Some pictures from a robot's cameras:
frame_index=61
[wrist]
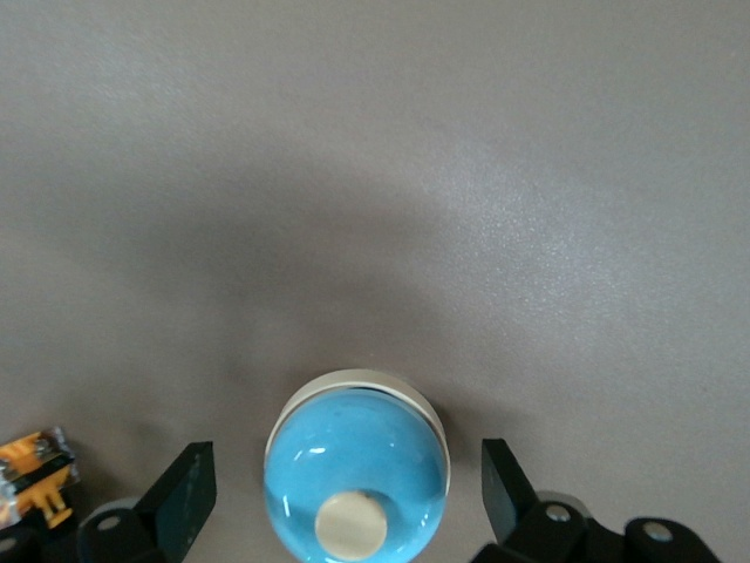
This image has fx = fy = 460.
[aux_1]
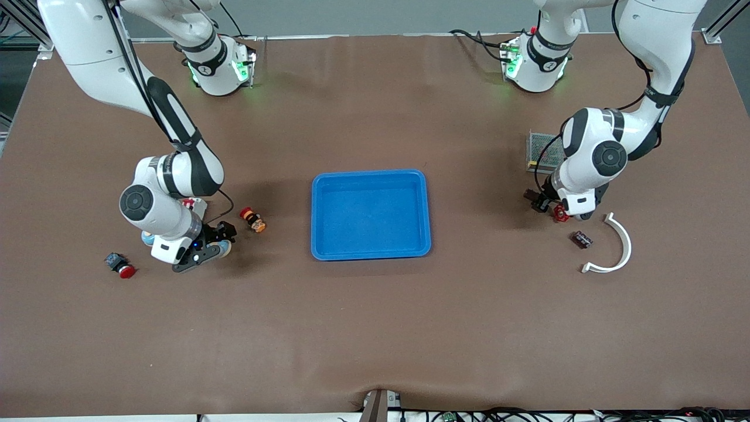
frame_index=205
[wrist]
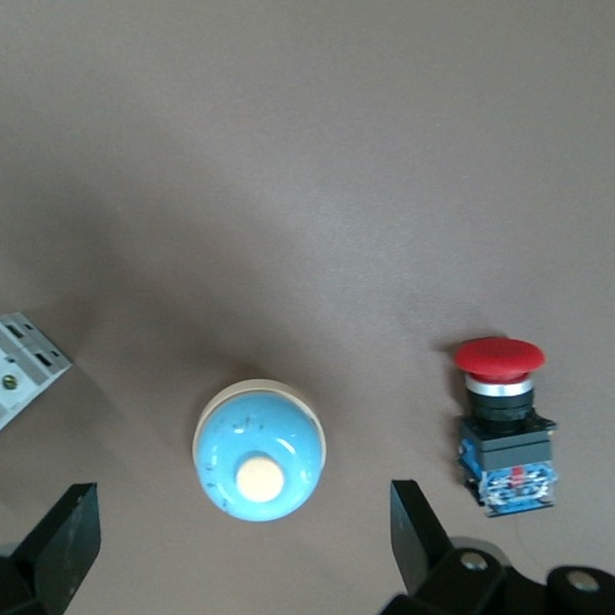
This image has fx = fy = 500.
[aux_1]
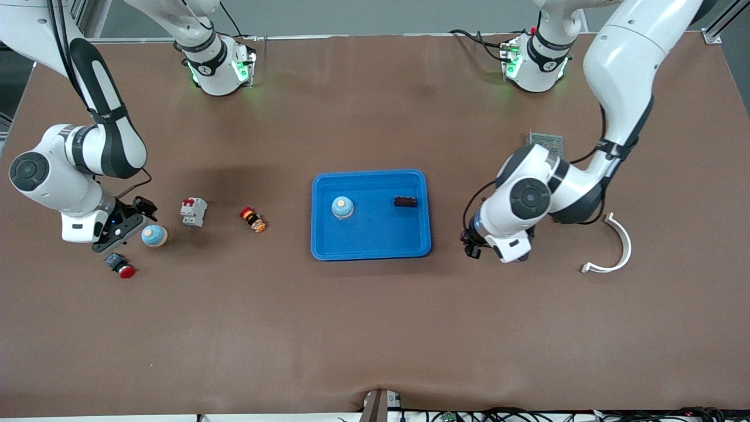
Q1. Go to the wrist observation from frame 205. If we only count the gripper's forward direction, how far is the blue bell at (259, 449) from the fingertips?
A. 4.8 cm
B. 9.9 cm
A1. A

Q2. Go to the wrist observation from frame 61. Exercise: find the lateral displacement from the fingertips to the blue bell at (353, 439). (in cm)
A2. 0.3 cm right

